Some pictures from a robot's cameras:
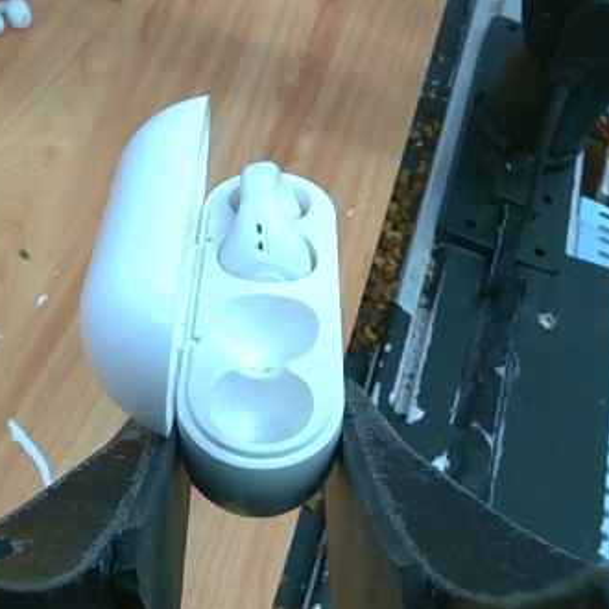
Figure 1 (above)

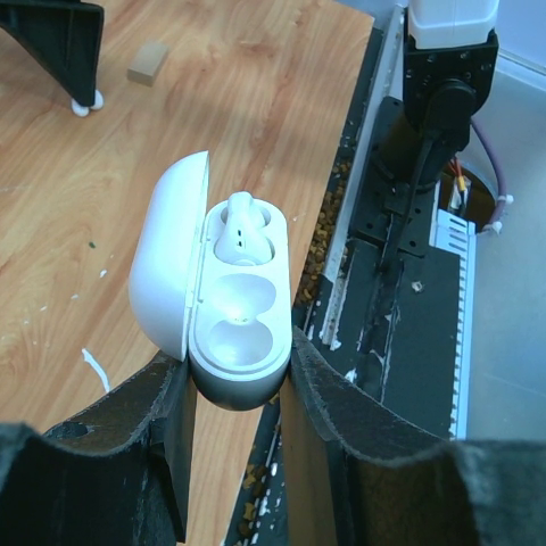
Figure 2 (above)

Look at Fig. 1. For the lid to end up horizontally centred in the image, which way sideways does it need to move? Right.
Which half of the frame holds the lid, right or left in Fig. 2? Left.
